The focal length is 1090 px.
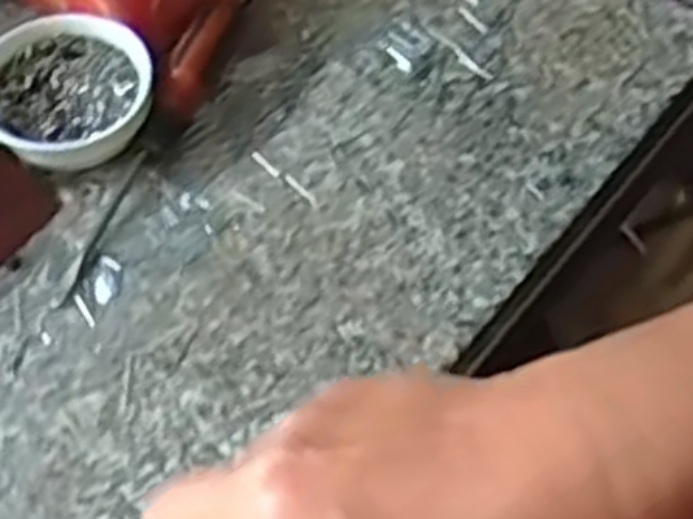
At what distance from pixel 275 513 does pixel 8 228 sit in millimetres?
217

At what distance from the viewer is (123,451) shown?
1.274ft

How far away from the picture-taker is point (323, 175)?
1.495 feet

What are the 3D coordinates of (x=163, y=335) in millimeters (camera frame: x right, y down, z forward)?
(-69, 29, 413)

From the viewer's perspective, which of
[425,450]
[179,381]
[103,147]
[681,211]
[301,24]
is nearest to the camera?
[425,450]

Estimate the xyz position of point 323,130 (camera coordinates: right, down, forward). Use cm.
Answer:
(-1.0, -5.6, 47.0)

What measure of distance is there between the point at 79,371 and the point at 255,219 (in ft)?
0.305

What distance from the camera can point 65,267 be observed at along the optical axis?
0.428 meters

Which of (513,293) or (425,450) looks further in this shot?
(513,293)

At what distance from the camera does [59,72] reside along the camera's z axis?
46.3 centimetres

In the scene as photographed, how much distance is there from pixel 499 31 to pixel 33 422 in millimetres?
269

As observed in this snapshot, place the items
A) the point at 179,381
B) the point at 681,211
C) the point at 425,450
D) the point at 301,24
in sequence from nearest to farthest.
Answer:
the point at 425,450
the point at 179,381
the point at 301,24
the point at 681,211

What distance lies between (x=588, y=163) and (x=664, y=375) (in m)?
0.188

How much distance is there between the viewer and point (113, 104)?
0.450 metres

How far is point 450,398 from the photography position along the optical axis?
0.939ft

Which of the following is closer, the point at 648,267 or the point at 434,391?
the point at 434,391

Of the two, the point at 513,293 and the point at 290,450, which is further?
the point at 513,293

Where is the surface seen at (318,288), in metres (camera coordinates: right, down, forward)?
(-0.011, 0.011, 0.426)

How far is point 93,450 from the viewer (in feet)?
1.274

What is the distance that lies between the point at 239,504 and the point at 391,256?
0.176 m

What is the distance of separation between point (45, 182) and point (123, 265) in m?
0.053

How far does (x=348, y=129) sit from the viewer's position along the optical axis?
1.544ft

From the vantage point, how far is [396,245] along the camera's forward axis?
1.437ft
